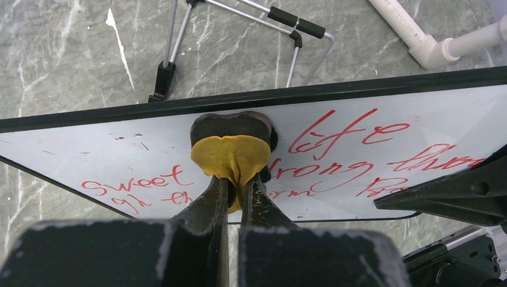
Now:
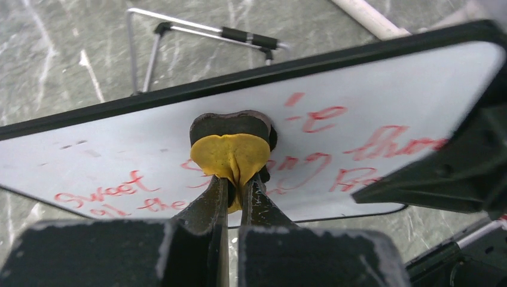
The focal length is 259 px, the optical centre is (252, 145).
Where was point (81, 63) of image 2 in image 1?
[107, 23]
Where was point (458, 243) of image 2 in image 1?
[447, 245]
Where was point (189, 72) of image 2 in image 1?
[217, 48]
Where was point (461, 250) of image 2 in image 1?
[449, 252]
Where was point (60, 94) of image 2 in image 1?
[82, 52]
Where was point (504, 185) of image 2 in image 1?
out of view
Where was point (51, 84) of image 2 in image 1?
[73, 40]
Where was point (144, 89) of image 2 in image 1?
[170, 60]
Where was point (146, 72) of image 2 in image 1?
[175, 42]
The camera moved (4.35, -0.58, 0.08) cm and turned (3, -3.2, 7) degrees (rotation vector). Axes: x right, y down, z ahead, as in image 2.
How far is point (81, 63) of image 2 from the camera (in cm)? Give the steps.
In image 1: (107, 23)
Lens distortion: small
With the camera's turn undone = (107, 23) rotated by (-3, 3.2, -7) degrees = (116, 59)
Shift in x = 116 - 81 = 35 px
Pixels from centre = 116 - 252 = -136 px
Depth = (focal length × move right - pixels from centre × move ahead) / shift = (259 × 4.35 - (-136) × 0.08) / 35 = (1126.65 - (-10.88)) / 35 = 1137.53 / 35 = 32.5 cm
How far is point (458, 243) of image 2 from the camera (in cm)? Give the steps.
In image 1: (447, 245)
Lens distortion: small
With the camera's turn undone = (447, 245) rotated by (-3, 3.2, -7) degrees = (488, 239)
Shift in x = 488 - 458 = 30 px
Pixels from centre = 488 - 252 = 236 px
Depth = (focal length × move right - pixels from centre × move ahead) / shift = (259 × 4.35 - 236 × 0.08) / 30 = (1126.65 - 18.88) / 30 = 1107.77 / 30 = 36.9 cm
